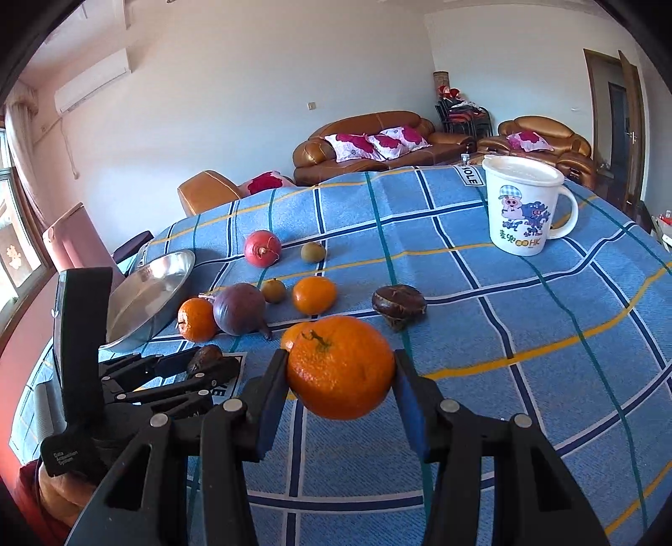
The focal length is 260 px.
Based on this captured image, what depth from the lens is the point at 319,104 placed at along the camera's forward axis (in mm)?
2328

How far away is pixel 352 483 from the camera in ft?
0.387

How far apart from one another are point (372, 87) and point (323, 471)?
142.81 inches

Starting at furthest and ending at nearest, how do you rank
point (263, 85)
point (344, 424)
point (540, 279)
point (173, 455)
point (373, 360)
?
point (263, 85), point (540, 279), point (344, 424), point (373, 360), point (173, 455)

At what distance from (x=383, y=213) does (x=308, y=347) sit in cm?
27.4

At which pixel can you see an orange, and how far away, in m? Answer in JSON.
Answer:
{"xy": [340, 368], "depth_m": 0.095}

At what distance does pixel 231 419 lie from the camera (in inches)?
2.53

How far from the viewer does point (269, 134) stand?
220.7 cm

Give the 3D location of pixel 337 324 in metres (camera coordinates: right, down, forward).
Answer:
(-0.001, 0.015, 0.108)

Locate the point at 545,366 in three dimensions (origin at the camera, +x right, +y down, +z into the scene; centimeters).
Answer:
(15.0, 5.6, 13.7)

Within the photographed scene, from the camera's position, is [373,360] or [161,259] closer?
[373,360]

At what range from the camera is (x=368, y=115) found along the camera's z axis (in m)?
2.510

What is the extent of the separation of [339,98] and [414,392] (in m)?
3.234

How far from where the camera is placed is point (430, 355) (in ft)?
0.574

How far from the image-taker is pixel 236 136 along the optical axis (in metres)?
2.039

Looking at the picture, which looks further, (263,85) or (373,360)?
(263,85)

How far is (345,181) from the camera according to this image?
365 millimetres

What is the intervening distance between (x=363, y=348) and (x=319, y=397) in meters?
0.026
